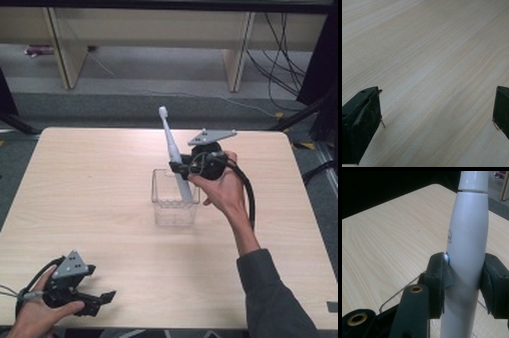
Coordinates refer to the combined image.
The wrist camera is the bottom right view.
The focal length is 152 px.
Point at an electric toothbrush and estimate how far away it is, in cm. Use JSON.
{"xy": [468, 240], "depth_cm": 8.3}
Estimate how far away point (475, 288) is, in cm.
9.3
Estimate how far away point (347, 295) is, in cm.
27.6
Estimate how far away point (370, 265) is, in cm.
31.8
